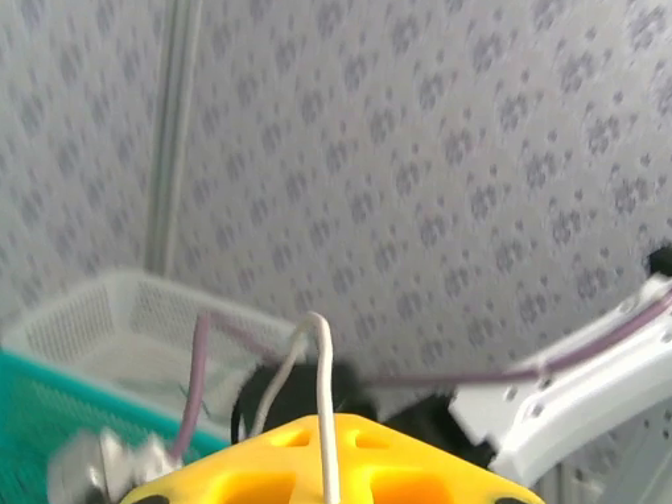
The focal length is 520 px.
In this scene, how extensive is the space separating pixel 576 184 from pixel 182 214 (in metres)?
0.650

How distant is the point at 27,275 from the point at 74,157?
0.594ft

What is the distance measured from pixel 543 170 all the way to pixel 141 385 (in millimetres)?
641

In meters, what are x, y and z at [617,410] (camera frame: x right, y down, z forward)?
(0.177, 0.100, 0.327)

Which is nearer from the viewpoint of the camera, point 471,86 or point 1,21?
point 1,21

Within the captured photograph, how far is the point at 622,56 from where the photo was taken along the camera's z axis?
63.7cm

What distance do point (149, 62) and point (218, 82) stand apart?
4.33 inches

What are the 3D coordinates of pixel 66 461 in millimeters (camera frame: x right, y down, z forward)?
(-133, 103, 250)

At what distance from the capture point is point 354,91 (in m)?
0.767

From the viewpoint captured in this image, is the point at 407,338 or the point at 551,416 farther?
the point at 407,338

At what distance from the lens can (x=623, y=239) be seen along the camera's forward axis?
0.696 metres

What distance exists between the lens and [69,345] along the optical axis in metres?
0.741

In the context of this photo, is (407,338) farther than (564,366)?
Yes

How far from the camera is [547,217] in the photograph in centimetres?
72.2

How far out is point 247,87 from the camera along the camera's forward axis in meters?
0.825

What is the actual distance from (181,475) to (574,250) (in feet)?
2.430

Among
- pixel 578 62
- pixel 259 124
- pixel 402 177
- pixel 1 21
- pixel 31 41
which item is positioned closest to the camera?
pixel 1 21

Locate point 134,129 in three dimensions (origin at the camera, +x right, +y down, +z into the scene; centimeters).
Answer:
(-32.8, -19.8, 82.9)

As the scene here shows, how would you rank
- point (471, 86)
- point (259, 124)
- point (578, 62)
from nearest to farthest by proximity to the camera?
point (578, 62)
point (471, 86)
point (259, 124)

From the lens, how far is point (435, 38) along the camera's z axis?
707 mm

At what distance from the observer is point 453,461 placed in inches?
2.90

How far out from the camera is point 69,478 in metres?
0.236

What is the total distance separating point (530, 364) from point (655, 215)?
458 millimetres
